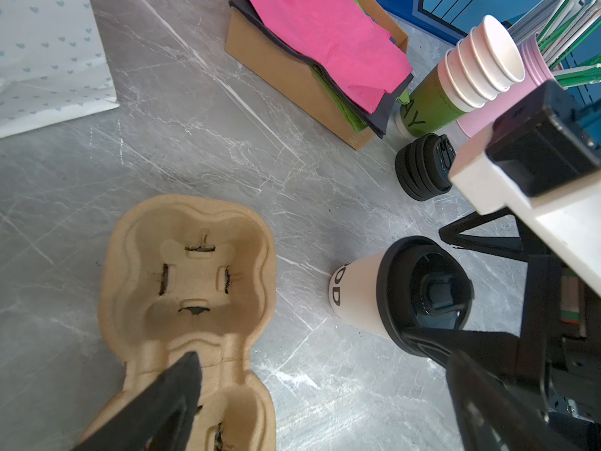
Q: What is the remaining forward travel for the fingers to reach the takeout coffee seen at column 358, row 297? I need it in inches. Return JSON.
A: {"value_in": 4.6}
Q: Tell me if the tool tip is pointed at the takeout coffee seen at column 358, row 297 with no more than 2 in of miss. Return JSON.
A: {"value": false}
